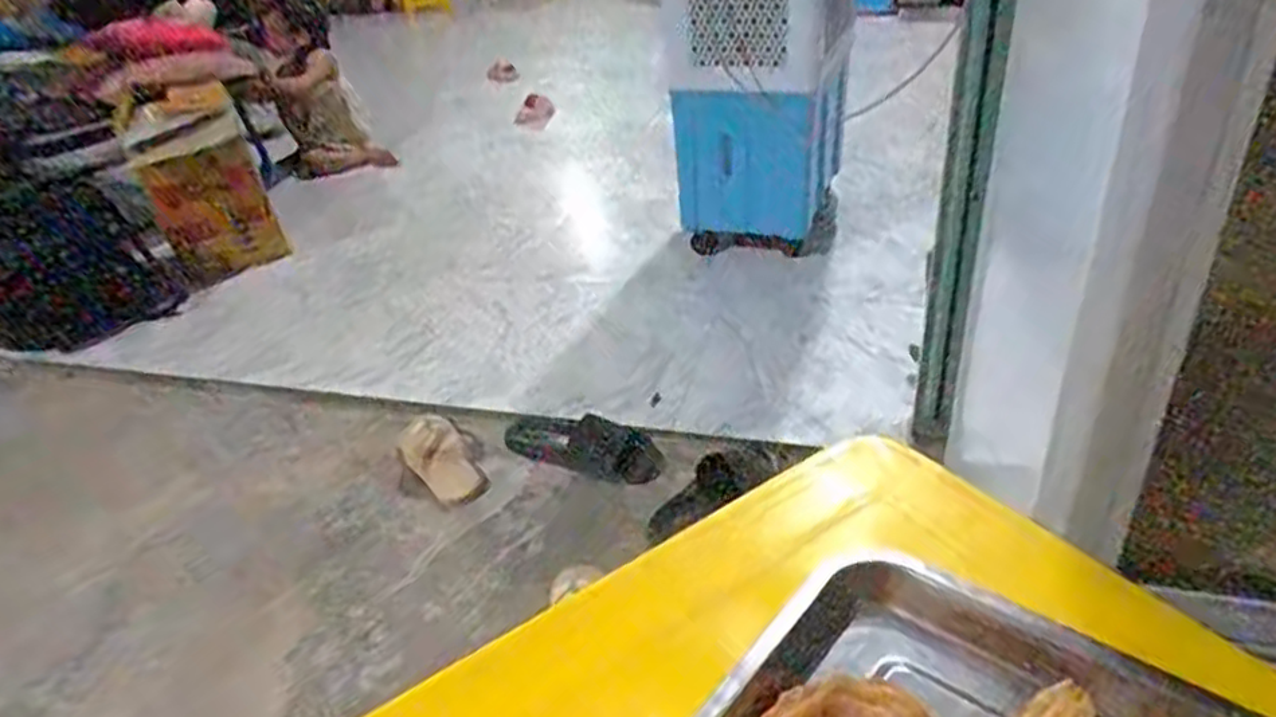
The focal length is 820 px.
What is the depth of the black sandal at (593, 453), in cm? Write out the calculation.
Endpoints: (512, 423), (663, 468)
Physical size ≈ 27.0 cm
Size in pixels = √((663 − 512)² + (468 − 423)²) = 158 px
Distance = focal length × physical size / size in pixels = 820 × 27.0 / 158 = 140.1 cm
